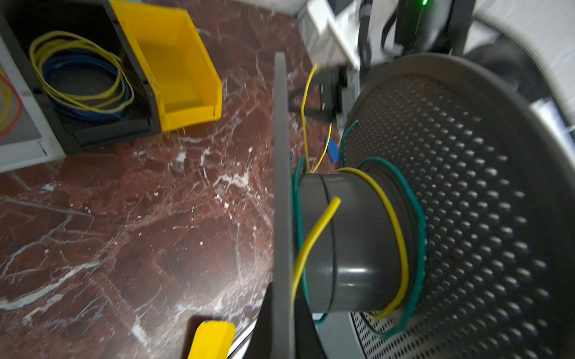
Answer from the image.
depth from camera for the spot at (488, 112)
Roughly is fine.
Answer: 6 cm.
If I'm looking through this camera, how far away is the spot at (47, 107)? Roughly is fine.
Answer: 23 cm.
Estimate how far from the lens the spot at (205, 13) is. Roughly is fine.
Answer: 50 cm.
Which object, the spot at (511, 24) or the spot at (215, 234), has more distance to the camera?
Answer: The spot at (511, 24).
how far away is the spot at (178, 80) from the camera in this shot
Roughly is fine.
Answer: 41 cm.
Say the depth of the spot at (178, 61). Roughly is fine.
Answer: 43 cm.
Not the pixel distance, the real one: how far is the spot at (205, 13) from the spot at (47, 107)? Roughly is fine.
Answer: 41 cm.
